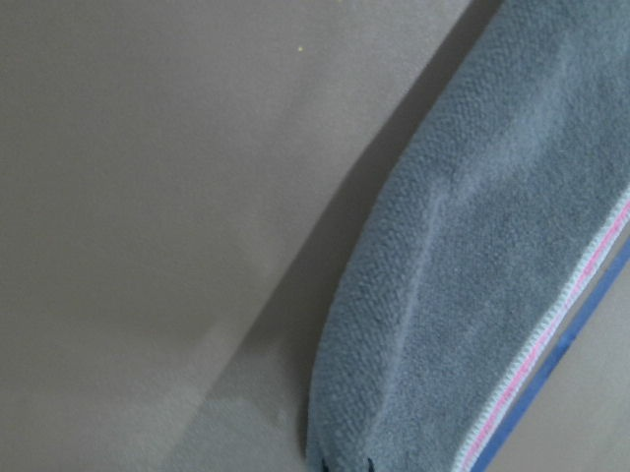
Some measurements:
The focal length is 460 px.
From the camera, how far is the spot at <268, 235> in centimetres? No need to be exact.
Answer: The depth is 15 cm.
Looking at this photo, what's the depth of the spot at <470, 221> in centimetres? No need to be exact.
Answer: About 17 cm.
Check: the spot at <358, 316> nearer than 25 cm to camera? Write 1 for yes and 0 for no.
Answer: 1
